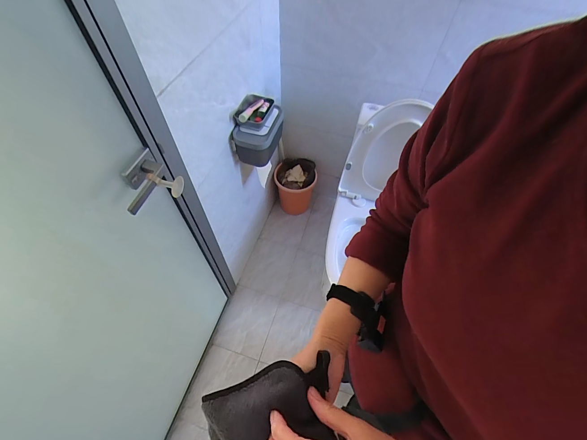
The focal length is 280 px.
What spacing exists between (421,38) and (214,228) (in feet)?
3.12

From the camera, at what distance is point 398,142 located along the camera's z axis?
1010 mm

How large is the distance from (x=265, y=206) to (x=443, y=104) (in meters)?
1.24

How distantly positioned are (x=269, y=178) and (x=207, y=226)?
61.7 centimetres

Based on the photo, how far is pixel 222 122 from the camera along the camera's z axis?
840 mm

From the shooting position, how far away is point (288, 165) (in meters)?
1.49

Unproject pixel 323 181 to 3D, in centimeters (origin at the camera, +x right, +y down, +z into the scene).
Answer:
(16.2, -20.6, 152.2)

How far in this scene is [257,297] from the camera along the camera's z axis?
54.12 inches

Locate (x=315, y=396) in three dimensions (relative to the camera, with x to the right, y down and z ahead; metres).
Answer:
(0.024, 0.191, 0.307)

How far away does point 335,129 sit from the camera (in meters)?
1.41

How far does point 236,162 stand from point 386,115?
1.800ft

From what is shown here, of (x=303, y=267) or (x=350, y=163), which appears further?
(x=303, y=267)

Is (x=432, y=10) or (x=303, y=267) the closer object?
(x=432, y=10)

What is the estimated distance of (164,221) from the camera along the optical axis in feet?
4.02

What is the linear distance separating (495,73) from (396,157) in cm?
92.6

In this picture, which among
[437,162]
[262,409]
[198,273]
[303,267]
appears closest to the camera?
[437,162]

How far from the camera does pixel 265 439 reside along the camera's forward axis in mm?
288

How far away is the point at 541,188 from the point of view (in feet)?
0.57

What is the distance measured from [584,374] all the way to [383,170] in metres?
1.03

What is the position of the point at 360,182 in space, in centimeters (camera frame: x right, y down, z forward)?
(28.0, -15.5, 117.8)

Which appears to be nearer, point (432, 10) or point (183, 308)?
point (432, 10)

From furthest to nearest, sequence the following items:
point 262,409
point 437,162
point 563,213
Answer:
point 262,409 > point 437,162 > point 563,213

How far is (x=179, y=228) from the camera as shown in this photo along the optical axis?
124.6 cm
